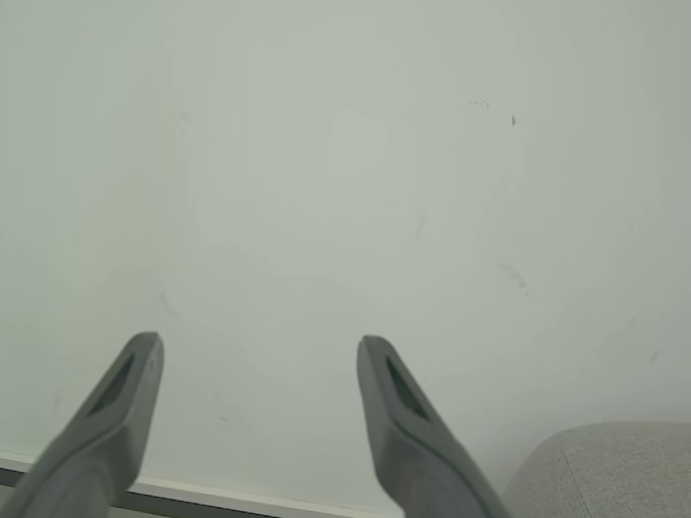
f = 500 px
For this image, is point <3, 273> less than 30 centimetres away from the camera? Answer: No
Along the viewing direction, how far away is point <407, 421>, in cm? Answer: 8.3 centimetres
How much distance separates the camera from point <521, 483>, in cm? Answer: 47.2 centimetres
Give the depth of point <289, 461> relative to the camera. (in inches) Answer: 26.8 inches
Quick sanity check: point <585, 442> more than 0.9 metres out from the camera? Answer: No
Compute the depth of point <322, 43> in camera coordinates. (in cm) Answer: 55.0 centimetres
